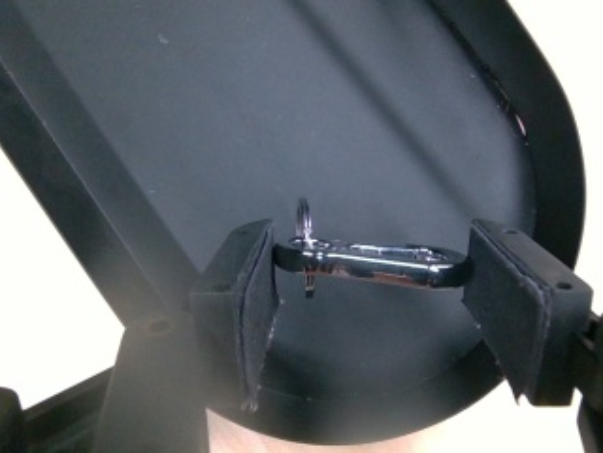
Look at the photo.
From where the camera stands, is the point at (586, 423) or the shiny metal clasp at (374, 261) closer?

the point at (586, 423)

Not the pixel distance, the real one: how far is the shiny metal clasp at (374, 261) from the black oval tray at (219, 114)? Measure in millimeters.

~93mm

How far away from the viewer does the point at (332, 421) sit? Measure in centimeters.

~13.7cm

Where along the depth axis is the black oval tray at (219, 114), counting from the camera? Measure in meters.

~0.156m

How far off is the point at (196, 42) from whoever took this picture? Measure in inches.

~6.2in

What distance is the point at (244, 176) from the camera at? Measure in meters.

~0.156m

